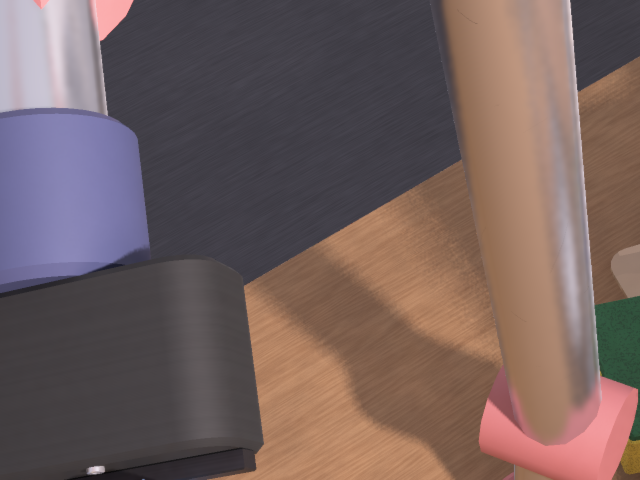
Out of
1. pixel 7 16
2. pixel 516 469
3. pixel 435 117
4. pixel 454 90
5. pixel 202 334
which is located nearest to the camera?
pixel 202 334

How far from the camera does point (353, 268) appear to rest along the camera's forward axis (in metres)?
1.016

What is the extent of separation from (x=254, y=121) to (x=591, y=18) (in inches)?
23.19

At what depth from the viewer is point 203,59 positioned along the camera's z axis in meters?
2.482

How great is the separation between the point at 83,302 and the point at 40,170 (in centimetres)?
3.9

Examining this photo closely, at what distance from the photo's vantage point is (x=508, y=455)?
29.84 inches

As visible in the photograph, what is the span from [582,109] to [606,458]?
422 mm

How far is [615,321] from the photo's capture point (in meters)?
0.910

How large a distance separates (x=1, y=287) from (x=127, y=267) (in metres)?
0.037

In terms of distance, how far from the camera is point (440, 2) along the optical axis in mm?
463

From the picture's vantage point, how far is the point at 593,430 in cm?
73.0

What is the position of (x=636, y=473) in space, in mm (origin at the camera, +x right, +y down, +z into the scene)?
(187, 138, 886)

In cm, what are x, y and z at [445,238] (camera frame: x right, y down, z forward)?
(8.6, -0.1, 102.8)

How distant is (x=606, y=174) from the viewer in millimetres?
1057

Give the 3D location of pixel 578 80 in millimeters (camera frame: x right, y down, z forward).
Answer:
(409, -253, 2370)

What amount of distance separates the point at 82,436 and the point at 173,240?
5.940ft

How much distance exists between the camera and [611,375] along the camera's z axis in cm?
88.3

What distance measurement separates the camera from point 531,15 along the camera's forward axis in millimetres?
459

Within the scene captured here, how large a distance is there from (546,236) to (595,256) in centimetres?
44.8

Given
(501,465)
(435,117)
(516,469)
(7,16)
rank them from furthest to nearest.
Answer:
(435,117), (501,465), (516,469), (7,16)

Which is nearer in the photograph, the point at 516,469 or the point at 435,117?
the point at 516,469

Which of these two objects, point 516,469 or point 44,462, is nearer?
point 44,462

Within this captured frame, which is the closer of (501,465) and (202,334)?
(202,334)
